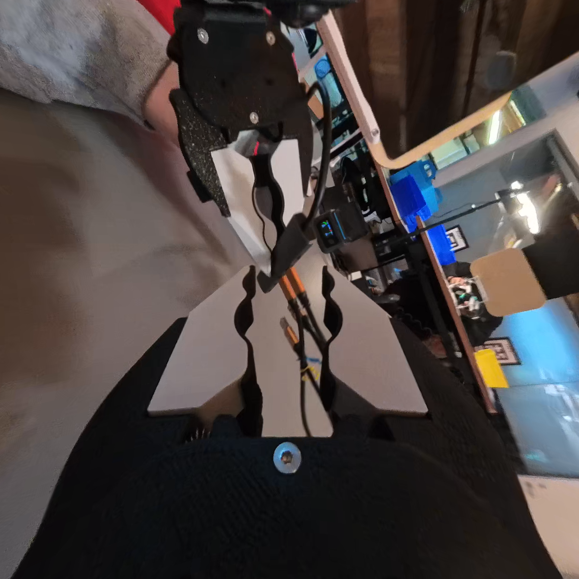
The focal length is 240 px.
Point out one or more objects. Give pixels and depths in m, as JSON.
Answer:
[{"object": "yellow block", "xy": [490, 368], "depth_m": 1.533}, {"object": "wood-edged shelf", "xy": [447, 289], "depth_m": 1.443}, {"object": "lit colour screen", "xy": [327, 233], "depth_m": 0.481}]

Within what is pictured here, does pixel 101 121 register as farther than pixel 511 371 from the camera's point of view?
No

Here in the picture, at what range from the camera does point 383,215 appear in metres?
1.813

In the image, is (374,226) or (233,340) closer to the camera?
(233,340)

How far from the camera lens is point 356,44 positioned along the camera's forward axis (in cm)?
39.9

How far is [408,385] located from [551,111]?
464.6 centimetres

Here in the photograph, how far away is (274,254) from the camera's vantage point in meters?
0.194

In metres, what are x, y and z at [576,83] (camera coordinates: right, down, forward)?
(3.248, -2.324, 2.747)

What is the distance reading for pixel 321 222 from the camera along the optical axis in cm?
48.1

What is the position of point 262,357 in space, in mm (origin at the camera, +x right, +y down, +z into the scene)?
(-30, 75, 268)

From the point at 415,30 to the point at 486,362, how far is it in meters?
1.788

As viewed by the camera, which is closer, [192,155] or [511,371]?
[192,155]

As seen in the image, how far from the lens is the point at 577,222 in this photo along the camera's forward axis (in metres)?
2.807

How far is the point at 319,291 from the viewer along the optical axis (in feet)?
1.430

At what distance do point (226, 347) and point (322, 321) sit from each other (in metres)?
0.335

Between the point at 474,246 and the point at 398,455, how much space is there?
4.088 meters

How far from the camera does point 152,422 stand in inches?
2.39

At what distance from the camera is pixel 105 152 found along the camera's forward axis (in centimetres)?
19.9
